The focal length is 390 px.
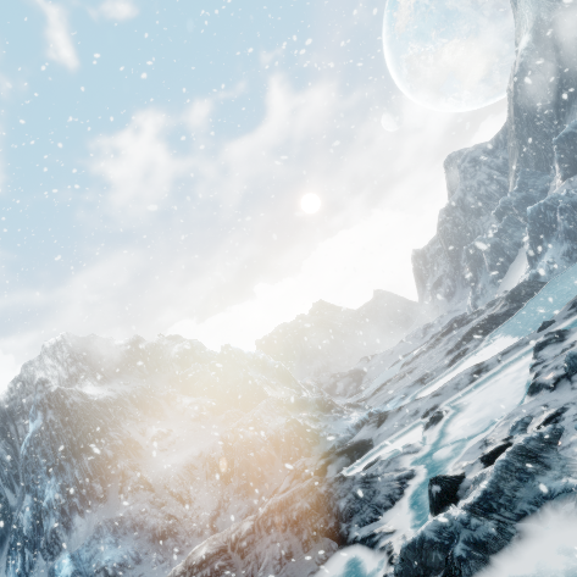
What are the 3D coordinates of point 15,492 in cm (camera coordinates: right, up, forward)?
(-2628, -1964, 3540)

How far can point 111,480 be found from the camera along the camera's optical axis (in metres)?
29.9

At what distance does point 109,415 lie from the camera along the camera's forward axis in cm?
3634

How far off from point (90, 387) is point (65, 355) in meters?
6.58

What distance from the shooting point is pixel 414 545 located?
6.64 metres

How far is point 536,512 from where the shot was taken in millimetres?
6002

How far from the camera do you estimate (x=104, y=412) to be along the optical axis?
36.2 meters

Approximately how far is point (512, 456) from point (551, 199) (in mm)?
38490

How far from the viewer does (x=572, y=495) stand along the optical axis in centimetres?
583

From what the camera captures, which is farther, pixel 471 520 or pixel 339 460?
pixel 339 460

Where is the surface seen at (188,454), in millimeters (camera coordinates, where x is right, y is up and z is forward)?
(-8274, -13711, 30985)

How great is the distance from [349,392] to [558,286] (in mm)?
47865

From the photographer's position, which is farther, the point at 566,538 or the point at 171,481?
the point at 171,481

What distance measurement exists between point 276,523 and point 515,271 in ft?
141

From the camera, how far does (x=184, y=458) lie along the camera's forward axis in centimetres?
3049

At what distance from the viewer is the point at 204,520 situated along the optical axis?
75.6 ft

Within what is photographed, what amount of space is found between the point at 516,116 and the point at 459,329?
37.3m

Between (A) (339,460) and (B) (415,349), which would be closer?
(A) (339,460)

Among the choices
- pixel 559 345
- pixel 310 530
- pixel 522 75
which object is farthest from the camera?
pixel 522 75

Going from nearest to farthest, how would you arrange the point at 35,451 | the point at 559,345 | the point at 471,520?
the point at 471,520 → the point at 559,345 → the point at 35,451

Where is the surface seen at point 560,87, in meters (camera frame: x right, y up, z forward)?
(34.14, 25.12, 52.13)

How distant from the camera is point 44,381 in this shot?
3611cm

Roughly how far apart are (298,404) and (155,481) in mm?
12093
